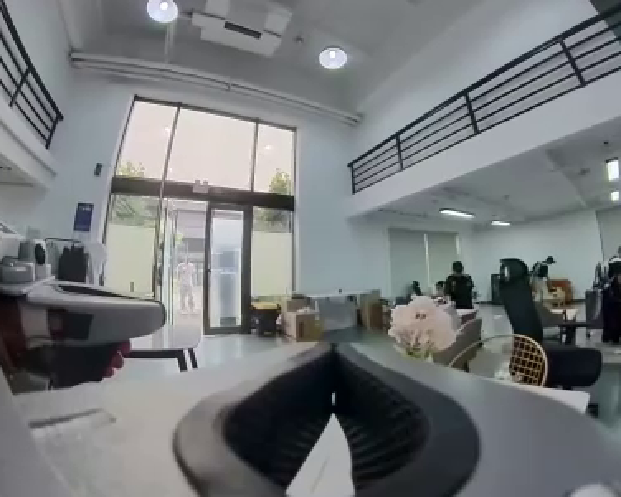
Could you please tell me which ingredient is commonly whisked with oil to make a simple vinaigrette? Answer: Vinegar.
Guess how far the flowers seen at (426, 324) is from the lens. (Unit: metres) Answer: 0.4 m
Measure the straight-line distance from the point at (415, 284) to the flowers seen at (426, 324). (Unit: metres) Answer: 6.7 m
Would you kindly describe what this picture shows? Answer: It shows a wide-angle view of a bright, high-ceilinged indoor space with tall glass doors, a railed upper level, pale flowers, chairs, boxes and a few people in the background, with a dark gripper in the foreground.
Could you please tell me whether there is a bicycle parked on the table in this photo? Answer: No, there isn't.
